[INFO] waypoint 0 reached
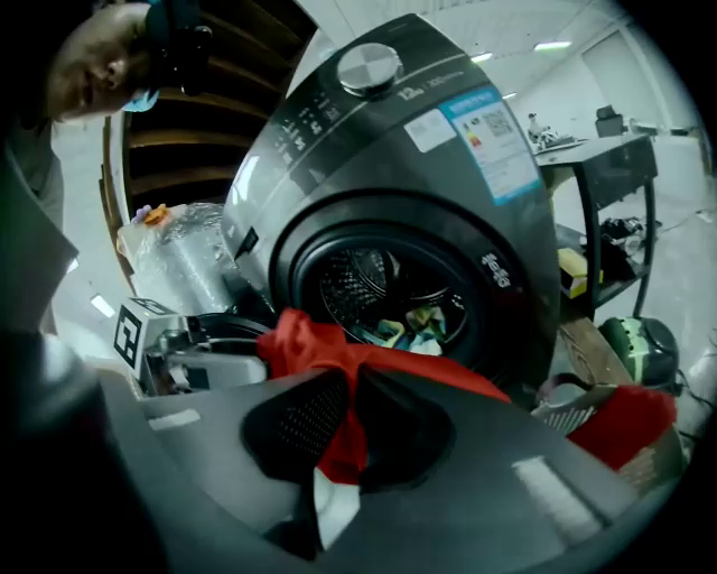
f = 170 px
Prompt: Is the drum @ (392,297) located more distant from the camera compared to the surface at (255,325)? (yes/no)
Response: Yes

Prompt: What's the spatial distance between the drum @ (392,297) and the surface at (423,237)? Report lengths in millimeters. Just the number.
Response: 601

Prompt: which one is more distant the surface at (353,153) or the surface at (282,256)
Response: surface at (282,256)

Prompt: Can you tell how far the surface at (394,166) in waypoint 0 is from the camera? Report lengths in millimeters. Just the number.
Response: 145

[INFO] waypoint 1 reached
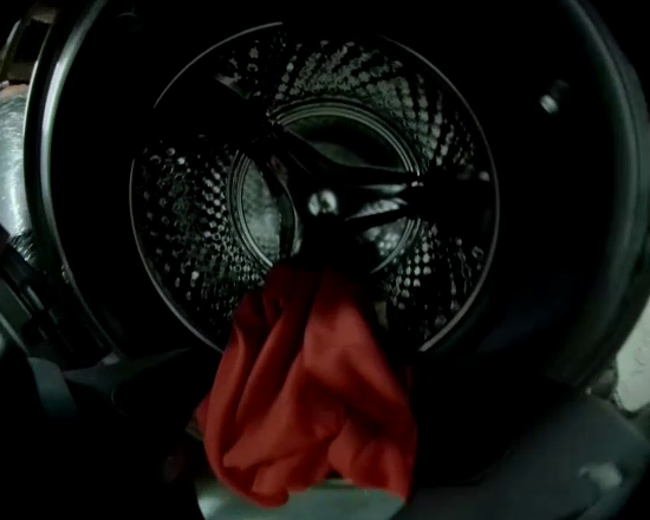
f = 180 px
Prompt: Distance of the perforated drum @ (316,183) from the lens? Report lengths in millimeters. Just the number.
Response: 426

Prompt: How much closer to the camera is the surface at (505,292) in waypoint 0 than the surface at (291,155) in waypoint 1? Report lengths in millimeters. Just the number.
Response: 222

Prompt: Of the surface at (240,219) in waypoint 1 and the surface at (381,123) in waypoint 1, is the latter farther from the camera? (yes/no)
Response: No

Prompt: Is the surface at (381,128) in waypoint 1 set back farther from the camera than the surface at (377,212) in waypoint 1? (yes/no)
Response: No

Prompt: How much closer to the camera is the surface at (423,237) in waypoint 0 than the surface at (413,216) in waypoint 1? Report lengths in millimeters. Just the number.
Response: 235

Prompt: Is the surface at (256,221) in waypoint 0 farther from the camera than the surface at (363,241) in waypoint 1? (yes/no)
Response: No

